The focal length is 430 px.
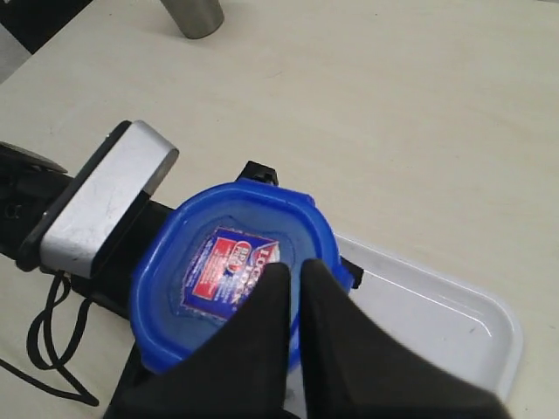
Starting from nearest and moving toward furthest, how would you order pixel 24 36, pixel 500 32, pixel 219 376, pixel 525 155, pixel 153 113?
pixel 219 376 < pixel 525 155 < pixel 500 32 < pixel 153 113 < pixel 24 36

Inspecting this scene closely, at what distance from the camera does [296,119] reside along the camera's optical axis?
0.45 m

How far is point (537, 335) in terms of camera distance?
28.7cm

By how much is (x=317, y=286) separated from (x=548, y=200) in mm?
309

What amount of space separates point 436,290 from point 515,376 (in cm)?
7.1

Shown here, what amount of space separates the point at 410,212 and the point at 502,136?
107 millimetres

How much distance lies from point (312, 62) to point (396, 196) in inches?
8.05

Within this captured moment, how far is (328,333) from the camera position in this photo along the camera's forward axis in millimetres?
78

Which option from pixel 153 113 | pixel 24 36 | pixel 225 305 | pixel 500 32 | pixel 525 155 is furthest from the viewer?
pixel 24 36

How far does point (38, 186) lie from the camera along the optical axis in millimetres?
215

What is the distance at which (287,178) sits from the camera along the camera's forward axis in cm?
41.1

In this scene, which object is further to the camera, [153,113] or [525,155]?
[153,113]

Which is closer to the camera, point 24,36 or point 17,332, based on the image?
point 17,332

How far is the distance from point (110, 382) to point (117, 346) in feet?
0.09

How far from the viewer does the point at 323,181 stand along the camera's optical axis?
399mm

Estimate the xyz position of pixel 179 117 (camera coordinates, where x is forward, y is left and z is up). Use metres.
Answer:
(0.502, 0.116, 0.086)

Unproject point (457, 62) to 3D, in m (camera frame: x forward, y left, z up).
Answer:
(0.435, -0.179, 0.129)

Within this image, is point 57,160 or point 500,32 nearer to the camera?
point 500,32

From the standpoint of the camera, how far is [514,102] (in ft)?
1.28

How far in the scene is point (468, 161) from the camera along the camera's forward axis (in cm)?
37.1

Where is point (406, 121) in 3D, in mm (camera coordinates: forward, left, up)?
(411, -122, 66)

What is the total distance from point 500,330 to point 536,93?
0.725ft

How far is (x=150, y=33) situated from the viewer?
24.32 inches
